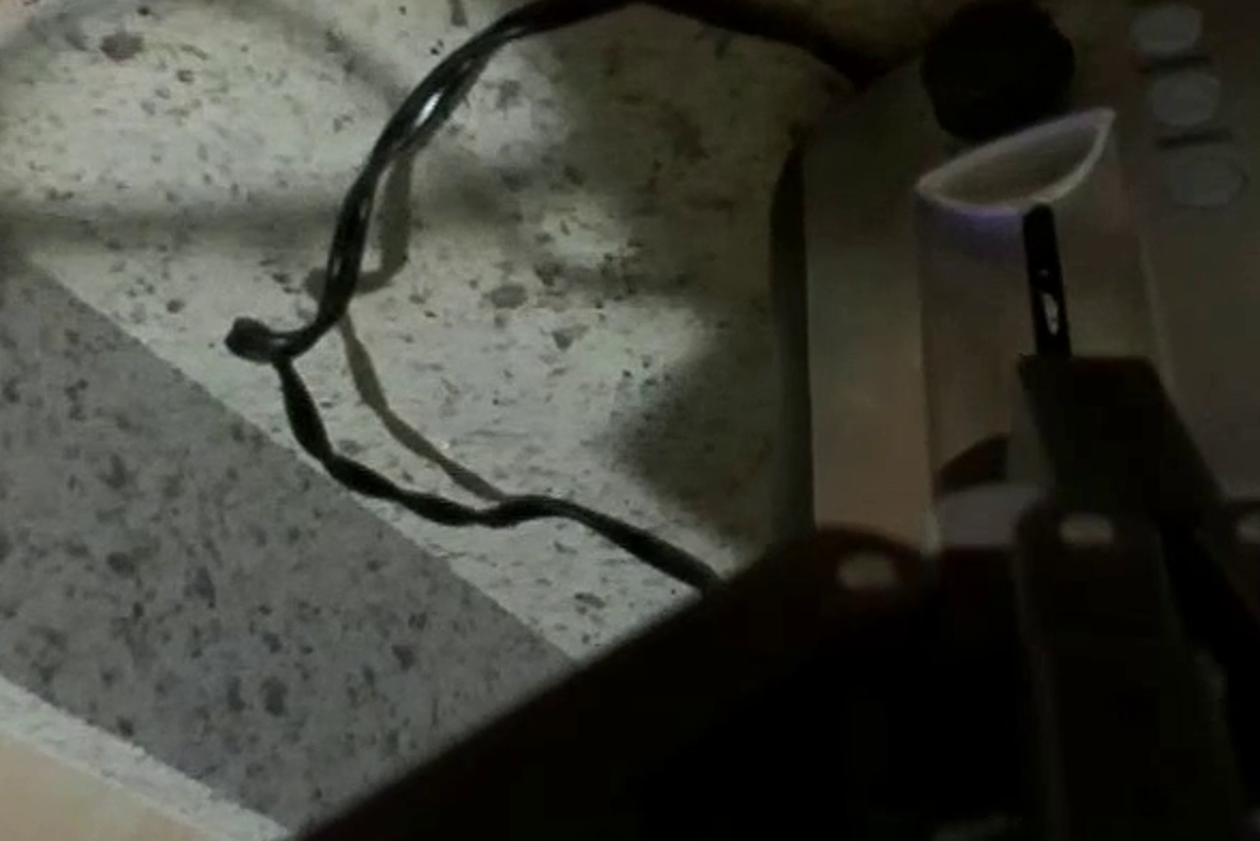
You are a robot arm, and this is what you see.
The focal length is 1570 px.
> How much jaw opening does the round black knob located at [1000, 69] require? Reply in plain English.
In reality, the round black knob located at [1000, 69] is 3 cm wide.
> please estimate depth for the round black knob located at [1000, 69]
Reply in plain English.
The round black knob located at [1000, 69] has a depth from the camera of 30 cm.
